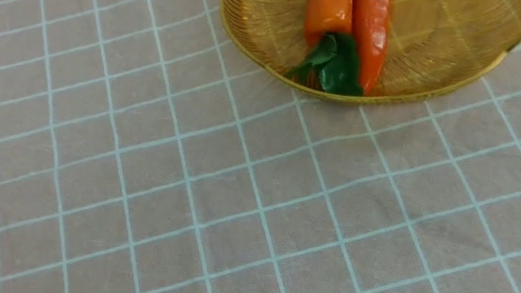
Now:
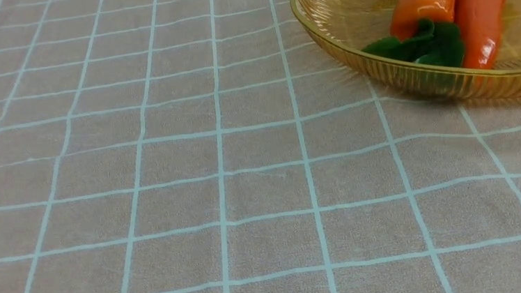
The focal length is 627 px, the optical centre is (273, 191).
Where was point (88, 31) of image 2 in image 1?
[38, 18]
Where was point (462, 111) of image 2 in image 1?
[360, 109]
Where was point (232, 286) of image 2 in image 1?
[211, 279]
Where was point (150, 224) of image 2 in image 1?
[143, 230]
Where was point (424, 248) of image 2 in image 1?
[336, 238]
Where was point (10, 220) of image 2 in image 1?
[34, 233]
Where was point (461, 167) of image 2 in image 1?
[360, 166]
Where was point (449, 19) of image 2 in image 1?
[348, 27]
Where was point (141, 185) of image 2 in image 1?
[128, 193]
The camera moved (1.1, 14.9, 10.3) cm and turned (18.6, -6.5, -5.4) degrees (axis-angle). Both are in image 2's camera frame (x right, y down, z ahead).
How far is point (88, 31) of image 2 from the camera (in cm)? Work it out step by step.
Same point in image 1: (38, 18)
Lens distortion: small
Without the rotation = (38, 18) rotated by (-18.6, 6.5, 5.4) degrees = (130, 211)
Disparity in y = 211 - 31 = 180 px
Pixels from centre = 211 - 191 = 20 px
Depth = (focal length · move down - pixels from centre · move ahead) / disparity = (627 · 14.9 - 20 · 10.3) / 180 = (9342.3 - 206) / 180 = 9136.3 / 180 = 50.8 cm
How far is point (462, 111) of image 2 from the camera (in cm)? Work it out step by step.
Same point in image 1: (360, 109)
Lens distortion: small
Without the rotation = (360, 109) rotated by (-18.6, 6.5, 5.4) degrees = (434, 327)
Disparity in y = 327 - 111 = 216 px
Pixels from centre = 327 - 191 = 136 px
Depth = (focal length · move down - pixels from centre · move ahead) / disparity = (627 · 14.9 - 136 · 10.3) / 216 = (9342.3 - 1400.8) / 216 = 7941.5 / 216 = 36.8 cm
